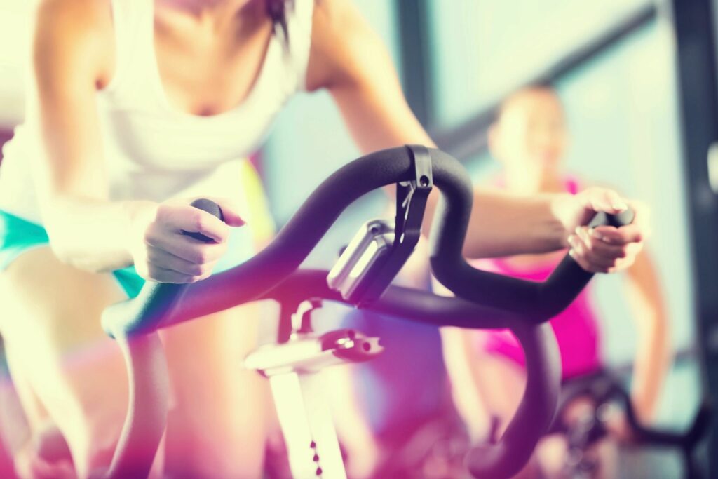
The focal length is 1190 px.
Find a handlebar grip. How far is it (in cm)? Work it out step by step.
Pixel: (152, 294)
Edges: (115, 336), (219, 208)
Span in pixels = sqrt((219 - 115)^2 + (336 - 208)^2) = 165 px
True span ≈ 15.0 cm
Distance = focal length * true span / span in pixels = 1190 * 15.0 / 165 = 108.2 cm
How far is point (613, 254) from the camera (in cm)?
122.6
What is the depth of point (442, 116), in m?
1.550
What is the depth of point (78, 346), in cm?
129.0
